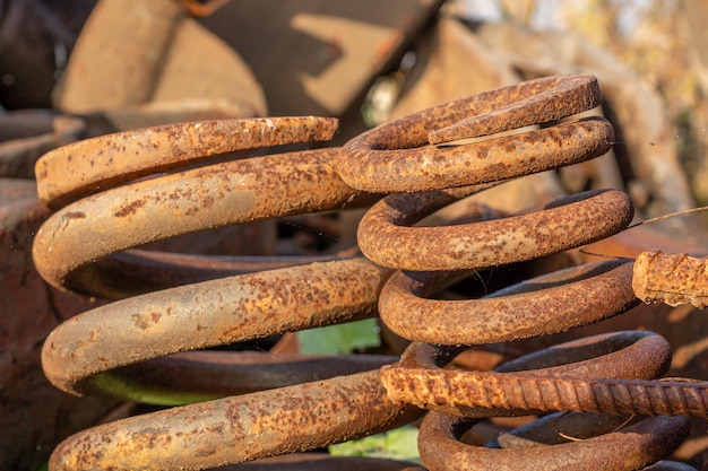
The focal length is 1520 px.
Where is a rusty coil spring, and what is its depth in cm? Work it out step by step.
Position in the image: (516, 299)
Endpoints: (438, 106), (584, 465)
Span in the image = √((584 − 438)² + (465 − 106)²) = 388 px
Real span ≈ 19.5 cm
Distance from the camera = focal length × real span ÷ span in the image = 1520 × 19.5 ÷ 388 = 76.4 cm
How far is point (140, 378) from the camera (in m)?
0.930
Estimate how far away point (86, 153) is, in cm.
82.5
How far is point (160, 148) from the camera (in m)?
0.808
